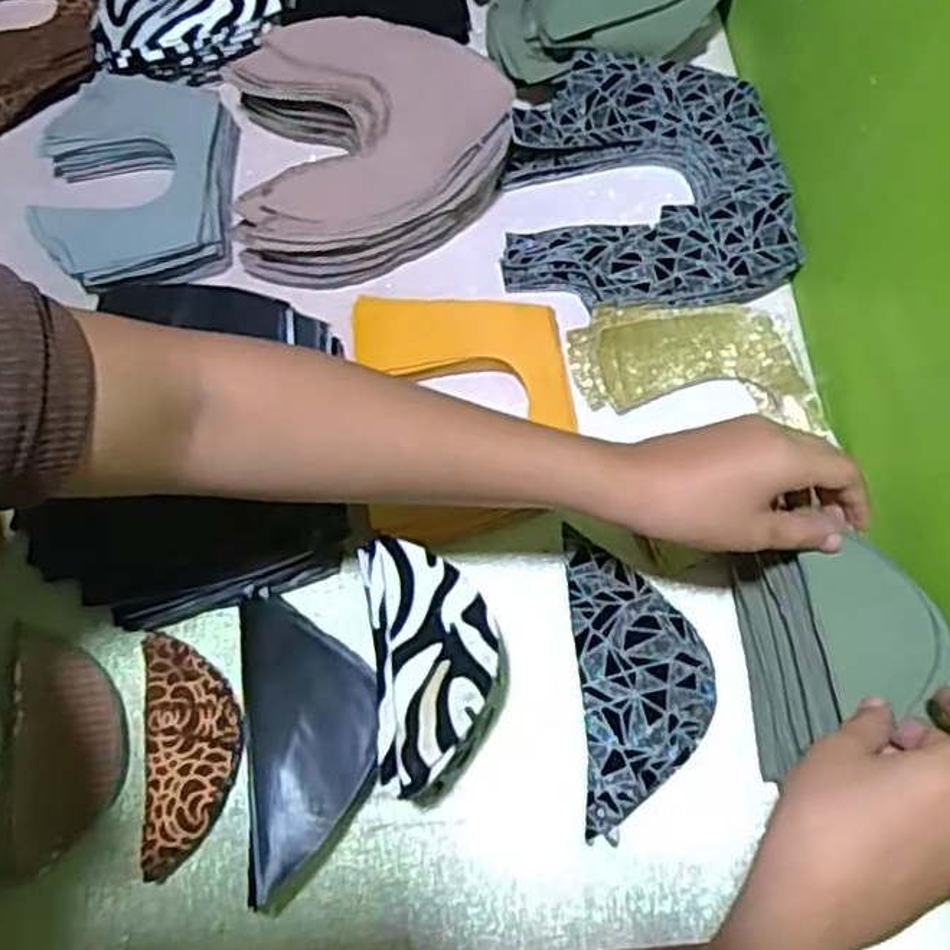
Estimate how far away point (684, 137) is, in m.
0.599
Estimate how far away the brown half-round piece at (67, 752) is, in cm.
48.8
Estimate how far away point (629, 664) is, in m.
0.489
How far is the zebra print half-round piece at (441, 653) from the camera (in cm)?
44.6
